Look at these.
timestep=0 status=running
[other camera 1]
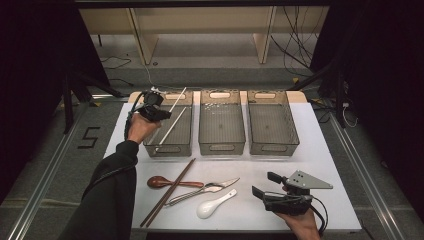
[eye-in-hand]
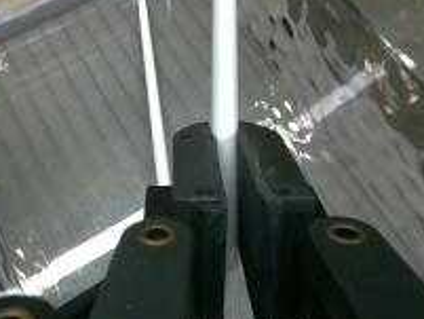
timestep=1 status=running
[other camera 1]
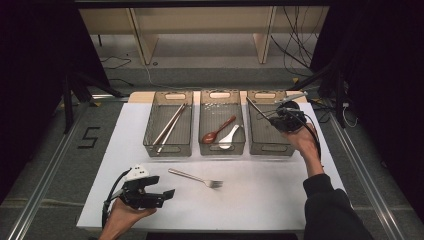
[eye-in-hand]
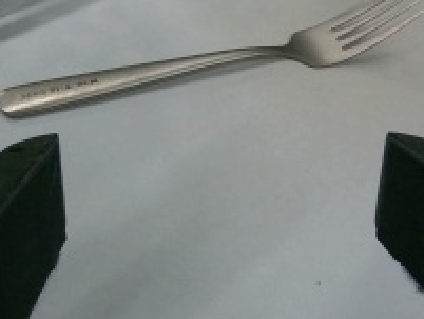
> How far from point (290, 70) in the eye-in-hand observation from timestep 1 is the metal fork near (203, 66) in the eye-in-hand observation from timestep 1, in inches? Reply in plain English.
The distance from the metal fork near (203, 66) in the eye-in-hand observation from timestep 1 to point (290, 70) in the eye-in-hand observation from timestep 1 is 1.7 inches.
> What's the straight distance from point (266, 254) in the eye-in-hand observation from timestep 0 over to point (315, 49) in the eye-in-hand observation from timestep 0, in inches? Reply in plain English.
A straight line from point (266, 254) in the eye-in-hand observation from timestep 0 to point (315, 49) in the eye-in-hand observation from timestep 0 would be 5.0 inches long.
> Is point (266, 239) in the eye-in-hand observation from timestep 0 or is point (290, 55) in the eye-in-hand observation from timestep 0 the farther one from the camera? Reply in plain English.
Out of point (266, 239) in the eye-in-hand observation from timestep 0 and point (290, 55) in the eye-in-hand observation from timestep 0, the one further from the camera is point (290, 55) in the eye-in-hand observation from timestep 0.
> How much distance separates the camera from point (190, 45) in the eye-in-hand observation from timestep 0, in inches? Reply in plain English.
The depth of point (190, 45) in the eye-in-hand observation from timestep 0 is 9.0 inches.
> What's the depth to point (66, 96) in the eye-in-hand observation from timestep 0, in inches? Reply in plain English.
Relative to the camera, point (66, 96) in the eye-in-hand observation from timestep 0 sits at a depth of 8.5 inches.
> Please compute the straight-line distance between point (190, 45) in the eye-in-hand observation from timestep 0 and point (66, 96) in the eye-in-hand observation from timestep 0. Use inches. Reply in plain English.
The actual distance between point (190, 45) in the eye-in-hand observation from timestep 0 and point (66, 96) in the eye-in-hand observation from timestep 0 is close to 2.6 inches.
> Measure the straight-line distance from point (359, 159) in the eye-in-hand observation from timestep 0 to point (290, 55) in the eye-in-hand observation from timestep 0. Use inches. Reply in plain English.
Point (359, 159) in the eye-in-hand observation from timestep 0 and point (290, 55) in the eye-in-hand observation from timestep 0 are 2.2 inches apart.
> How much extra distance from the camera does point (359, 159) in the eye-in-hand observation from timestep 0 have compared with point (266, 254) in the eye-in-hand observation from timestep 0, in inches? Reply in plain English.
Point (359, 159) in the eye-in-hand observation from timestep 0 is farther from the camera than point (266, 254) in the eye-in-hand observation from timestep 0 by 4.8 inches.
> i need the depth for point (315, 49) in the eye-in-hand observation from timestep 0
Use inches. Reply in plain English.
In camera coordinates, point (315, 49) in the eye-in-hand observation from timestep 0 has a depth of 7.3 inches.
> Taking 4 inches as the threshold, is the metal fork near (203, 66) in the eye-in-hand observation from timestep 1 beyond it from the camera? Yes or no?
yes
